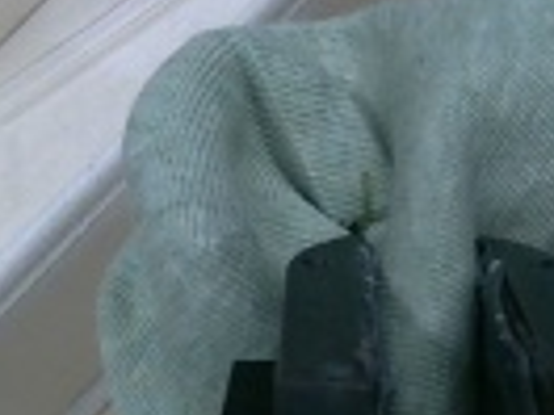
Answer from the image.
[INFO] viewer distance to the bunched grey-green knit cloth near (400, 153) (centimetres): 11
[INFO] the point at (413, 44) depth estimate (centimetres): 12
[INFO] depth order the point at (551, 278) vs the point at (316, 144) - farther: point at (316, 144)
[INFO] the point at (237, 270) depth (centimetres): 11
